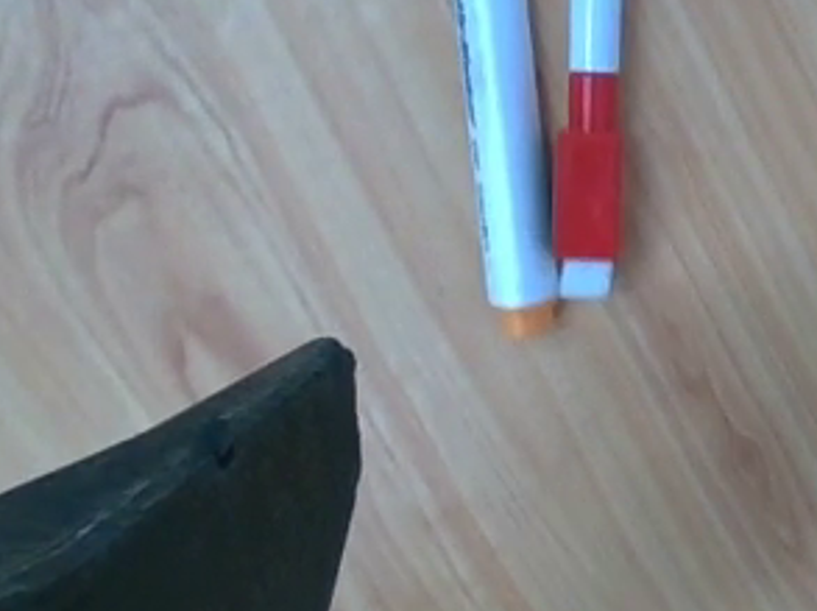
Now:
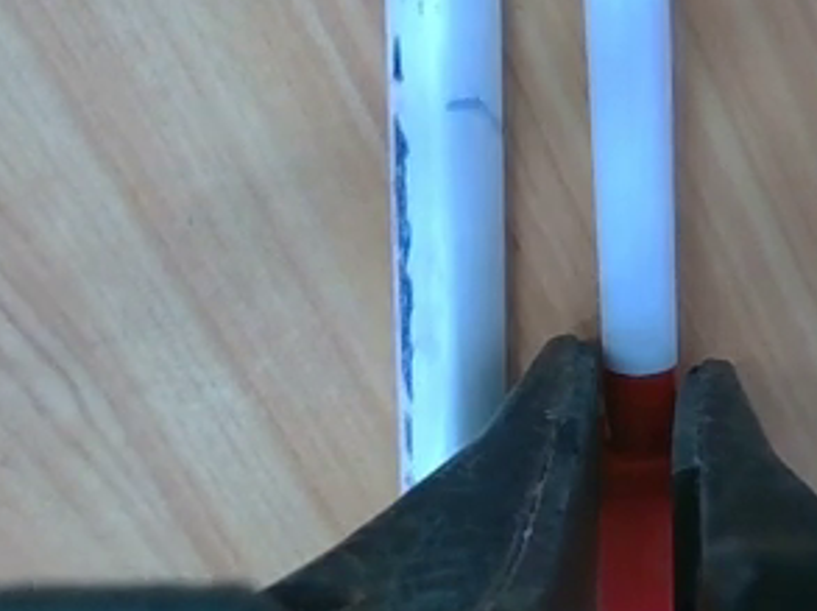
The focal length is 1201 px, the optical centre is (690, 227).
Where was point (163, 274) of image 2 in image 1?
[289, 56]
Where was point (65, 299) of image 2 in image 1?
[227, 73]
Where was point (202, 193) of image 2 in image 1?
[316, 1]
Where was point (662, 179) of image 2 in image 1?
out of view
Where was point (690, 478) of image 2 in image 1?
on the gripper
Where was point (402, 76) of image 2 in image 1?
out of view
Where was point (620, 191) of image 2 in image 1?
out of view
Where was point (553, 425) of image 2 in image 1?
on the gripper
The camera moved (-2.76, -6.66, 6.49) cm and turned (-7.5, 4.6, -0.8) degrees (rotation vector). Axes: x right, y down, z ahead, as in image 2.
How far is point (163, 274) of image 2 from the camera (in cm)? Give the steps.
Match in image 1: (289, 56)
Lens distortion: small
Corrected for the turn = (289, 56) rotated by (7.5, -4.6, 0.8) degrees = (169, -123)
Disparity in y = -123 - 274 = -397 px
Pixels from centre = -123 - 227 = -350 px
Depth = (focal length · move down - pixels from centre · move ahead) / disparity = (1201 · (-6.66) - (-350) · 6.49) / (-397) = (-7998.66 - (-2271.5)) / (-397) = -5727.16 / (-397) = 14.4 cm
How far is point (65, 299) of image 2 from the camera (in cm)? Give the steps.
Match in image 1: (227, 73)
Lens distortion: small
Corrected for the turn = (227, 73) rotated by (7.5, -4.6, 0.8) degrees = (101, -107)
Disparity in y = -107 - 299 = -406 px
Pixels from centre = -107 - 227 = -334 px
Depth = (focal length · move down - pixels from centre · move ahead) / disparity = (1201 · (-6.66) - (-334) · 6.49) / (-406) = (-7998.66 - (-2167.66)) / (-406) = -5831 / (-406) = 14.4 cm
